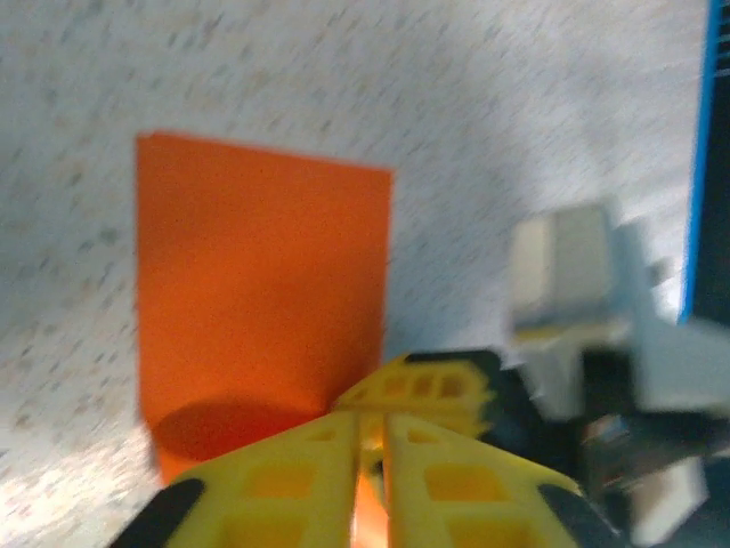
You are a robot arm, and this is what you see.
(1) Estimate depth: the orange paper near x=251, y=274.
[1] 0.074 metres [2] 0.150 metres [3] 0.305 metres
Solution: 2
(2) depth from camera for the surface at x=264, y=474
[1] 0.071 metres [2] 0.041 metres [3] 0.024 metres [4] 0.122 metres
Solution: 1
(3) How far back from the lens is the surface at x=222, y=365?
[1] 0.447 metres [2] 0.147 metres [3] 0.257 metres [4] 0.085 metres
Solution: 2
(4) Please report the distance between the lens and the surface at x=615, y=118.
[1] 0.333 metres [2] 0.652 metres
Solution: 1
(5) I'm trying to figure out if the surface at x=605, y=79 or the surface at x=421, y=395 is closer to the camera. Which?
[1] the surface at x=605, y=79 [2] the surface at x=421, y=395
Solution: 2
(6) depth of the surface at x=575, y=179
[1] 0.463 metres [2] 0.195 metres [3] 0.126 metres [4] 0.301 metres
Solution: 4
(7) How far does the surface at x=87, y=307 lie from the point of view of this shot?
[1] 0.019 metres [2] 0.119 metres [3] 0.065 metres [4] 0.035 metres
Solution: 2
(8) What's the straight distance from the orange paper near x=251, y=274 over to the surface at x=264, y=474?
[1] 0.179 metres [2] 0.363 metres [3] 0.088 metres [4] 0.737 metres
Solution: 3
